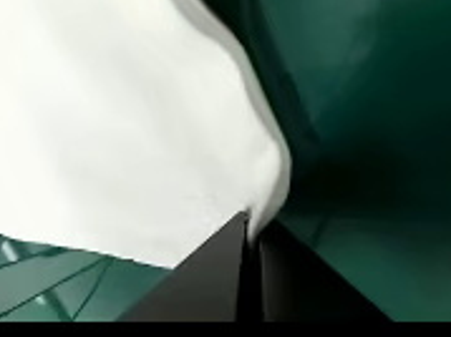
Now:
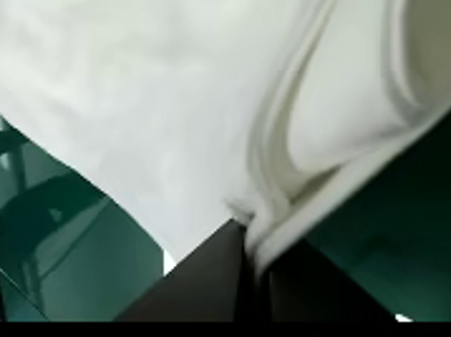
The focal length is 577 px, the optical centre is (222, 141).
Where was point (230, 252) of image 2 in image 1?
on the gripper
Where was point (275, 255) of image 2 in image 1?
on the gripper
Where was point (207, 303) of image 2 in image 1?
on the gripper
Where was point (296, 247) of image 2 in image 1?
on the gripper
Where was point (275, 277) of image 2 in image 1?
on the gripper
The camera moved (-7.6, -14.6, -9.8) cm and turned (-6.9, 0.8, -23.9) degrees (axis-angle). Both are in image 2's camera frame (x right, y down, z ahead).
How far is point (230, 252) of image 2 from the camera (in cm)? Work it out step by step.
In image 1: it moves with the camera, so can't triangulate
Estimated depth ~ 13.5 cm
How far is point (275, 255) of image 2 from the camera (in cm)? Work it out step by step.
In image 1: it moves with the camera, so can't triangulate
Estimated depth ~ 13.2 cm
